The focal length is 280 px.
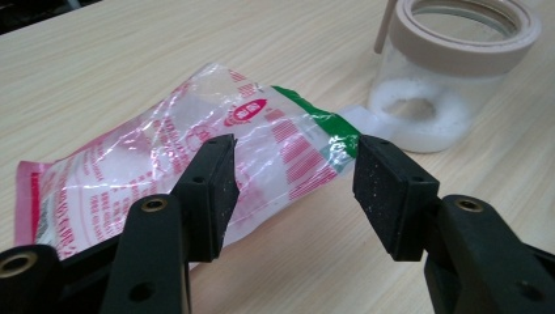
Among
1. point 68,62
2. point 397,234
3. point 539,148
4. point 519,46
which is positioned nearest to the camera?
point 397,234

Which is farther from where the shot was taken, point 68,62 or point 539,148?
point 68,62

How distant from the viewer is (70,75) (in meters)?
0.300

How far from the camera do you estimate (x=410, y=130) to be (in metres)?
0.207

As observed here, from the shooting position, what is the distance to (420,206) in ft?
0.250

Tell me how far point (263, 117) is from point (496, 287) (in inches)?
5.19

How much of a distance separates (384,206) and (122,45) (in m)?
0.355

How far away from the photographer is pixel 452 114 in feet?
0.616

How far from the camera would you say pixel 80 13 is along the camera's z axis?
38.1cm

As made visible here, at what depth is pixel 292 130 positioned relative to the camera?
15.5 centimetres

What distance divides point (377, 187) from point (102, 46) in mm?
364

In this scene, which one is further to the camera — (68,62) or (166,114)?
(68,62)

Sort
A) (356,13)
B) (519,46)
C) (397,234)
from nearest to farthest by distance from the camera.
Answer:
(397,234) < (519,46) < (356,13)

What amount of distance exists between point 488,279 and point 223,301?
0.148m

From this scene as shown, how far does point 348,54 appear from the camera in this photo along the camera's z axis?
30.1 centimetres

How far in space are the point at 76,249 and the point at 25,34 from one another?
363 mm

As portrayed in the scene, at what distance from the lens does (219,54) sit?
1.017ft

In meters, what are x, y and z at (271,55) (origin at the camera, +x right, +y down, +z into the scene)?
(-0.005, -0.109, 0.305)

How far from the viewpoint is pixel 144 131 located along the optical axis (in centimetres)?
16.1

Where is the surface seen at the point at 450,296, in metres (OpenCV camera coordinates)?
(0.039, 0.031, 0.063)

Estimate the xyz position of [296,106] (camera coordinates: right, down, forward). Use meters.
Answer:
(0.012, -0.029, 0.164)

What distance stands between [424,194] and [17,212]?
244 millimetres

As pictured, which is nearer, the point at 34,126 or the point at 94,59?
the point at 34,126
